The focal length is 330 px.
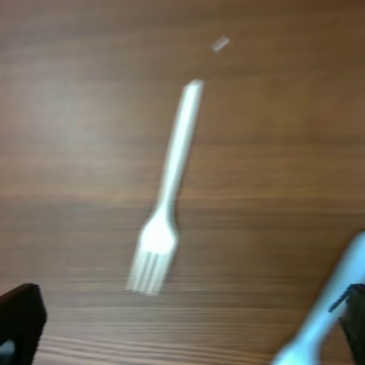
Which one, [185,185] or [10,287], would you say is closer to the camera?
[185,185]

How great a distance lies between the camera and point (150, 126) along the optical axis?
26.7 centimetres

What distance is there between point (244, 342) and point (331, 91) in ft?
0.689

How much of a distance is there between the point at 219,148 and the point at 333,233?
0.110 metres

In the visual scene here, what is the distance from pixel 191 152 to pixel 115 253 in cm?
10.7

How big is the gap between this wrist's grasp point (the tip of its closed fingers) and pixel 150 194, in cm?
18.0

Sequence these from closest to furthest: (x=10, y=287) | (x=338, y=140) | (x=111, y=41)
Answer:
(x=338, y=140), (x=111, y=41), (x=10, y=287)

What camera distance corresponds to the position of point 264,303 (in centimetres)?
26.2

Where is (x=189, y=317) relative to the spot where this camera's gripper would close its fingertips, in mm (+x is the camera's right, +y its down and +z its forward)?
(2, 78, 178)

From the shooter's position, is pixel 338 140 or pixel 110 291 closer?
pixel 338 140

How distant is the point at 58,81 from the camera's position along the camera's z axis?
27.8 cm

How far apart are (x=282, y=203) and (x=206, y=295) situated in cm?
9.8

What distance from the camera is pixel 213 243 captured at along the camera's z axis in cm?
26.5

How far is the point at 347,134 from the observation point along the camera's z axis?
0.796 feet

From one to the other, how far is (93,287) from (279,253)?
159 millimetres

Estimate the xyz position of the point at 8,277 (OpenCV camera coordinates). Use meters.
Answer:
(-0.155, 0.085, 0.298)

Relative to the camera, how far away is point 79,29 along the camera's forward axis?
27.2cm

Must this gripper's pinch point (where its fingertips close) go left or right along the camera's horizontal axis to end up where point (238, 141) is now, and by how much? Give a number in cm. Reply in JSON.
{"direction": "right", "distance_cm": 4.1}

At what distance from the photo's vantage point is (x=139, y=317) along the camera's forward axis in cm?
28.0

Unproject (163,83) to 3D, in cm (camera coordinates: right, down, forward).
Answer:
(-1.5, -7.9, 26.3)

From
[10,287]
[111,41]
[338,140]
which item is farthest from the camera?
[10,287]

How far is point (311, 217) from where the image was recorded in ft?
0.823

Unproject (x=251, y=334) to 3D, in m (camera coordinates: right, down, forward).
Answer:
(0.056, 0.125, 0.265)

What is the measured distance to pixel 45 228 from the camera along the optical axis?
0.289 m

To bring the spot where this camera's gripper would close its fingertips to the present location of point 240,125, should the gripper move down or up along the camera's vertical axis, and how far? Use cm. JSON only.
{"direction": "up", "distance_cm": 7.9}

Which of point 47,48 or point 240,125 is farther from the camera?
point 47,48

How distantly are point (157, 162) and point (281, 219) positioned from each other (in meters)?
0.108
